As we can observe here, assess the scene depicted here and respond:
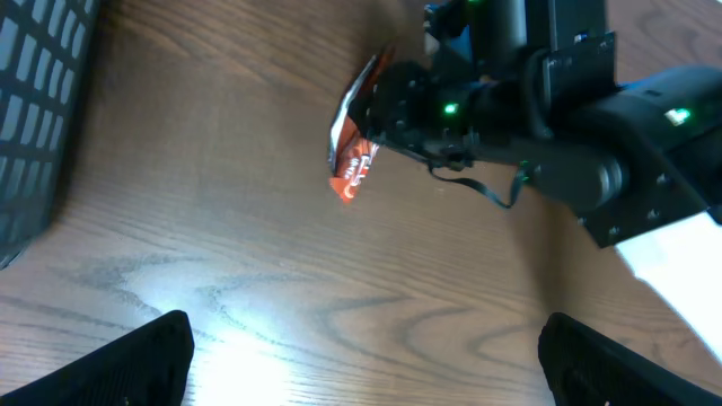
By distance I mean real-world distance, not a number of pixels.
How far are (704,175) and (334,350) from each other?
0.346 metres

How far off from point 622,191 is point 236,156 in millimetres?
315

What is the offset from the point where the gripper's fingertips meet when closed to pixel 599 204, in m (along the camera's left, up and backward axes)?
(-0.106, 0.033, -0.067)

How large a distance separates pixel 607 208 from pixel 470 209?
0.268 meters

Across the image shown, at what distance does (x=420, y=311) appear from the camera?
42.4 centimetres

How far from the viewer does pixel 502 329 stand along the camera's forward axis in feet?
1.503

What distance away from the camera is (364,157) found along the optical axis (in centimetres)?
36.7

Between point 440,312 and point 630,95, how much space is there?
1.044 ft

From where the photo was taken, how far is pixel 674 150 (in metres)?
0.153

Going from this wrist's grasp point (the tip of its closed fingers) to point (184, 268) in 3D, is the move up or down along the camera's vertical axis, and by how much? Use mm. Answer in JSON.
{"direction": "down", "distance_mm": 29}

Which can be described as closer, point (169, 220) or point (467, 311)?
point (169, 220)

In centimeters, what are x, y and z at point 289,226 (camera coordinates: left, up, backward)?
(7.7, -2.3, -37.7)

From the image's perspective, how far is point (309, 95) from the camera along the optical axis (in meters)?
0.380

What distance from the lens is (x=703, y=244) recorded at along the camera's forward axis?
0.484 feet

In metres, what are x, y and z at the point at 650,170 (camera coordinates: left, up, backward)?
(-0.119, 0.014, -0.151)

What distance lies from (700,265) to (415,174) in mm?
284

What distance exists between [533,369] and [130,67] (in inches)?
22.42

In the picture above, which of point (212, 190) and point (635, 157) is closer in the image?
point (635, 157)

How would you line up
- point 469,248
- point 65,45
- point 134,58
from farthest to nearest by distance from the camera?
1. point 469,248
2. point 134,58
3. point 65,45

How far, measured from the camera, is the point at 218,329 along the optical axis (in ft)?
1.181

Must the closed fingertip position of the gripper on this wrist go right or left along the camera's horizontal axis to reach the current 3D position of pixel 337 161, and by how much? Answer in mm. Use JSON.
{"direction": "left", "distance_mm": 26}

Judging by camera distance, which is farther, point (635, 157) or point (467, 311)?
point (467, 311)

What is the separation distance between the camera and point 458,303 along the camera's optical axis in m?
0.439

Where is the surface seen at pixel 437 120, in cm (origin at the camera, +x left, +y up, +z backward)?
(-5.3, 6.1, -26.6)

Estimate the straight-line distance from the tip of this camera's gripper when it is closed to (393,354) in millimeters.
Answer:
350

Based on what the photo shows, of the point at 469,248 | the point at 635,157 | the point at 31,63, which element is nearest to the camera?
the point at 635,157

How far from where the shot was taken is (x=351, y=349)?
15.76 inches
